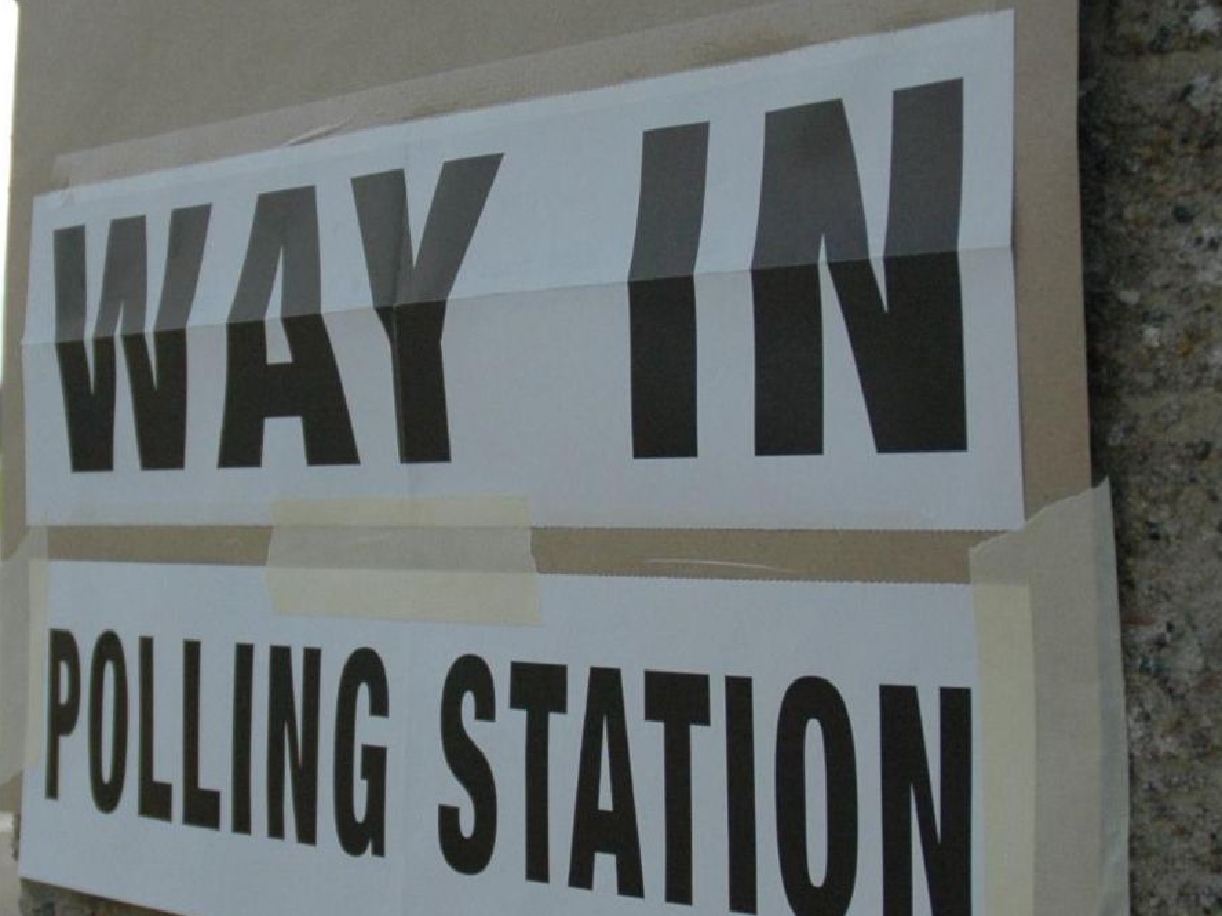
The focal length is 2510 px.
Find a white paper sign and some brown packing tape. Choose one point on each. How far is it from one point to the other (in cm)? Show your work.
White paper sign: pixel (549, 789), depth ≈ 104.7 cm
Brown packing tape: pixel (575, 65), depth ≈ 105.7 cm
Offset in the image plane ≈ 30.4 cm
Depth offset = 105.7 - 104.7 = 1.0 cm
Straight-line distance = sqrt(offset in the image plane^2 + depth offset^2) = sqrt(30.4^2 + 1.0^2) = 30.4 cm
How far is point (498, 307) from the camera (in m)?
1.065
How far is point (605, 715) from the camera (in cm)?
103.3
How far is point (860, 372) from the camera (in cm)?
98.3
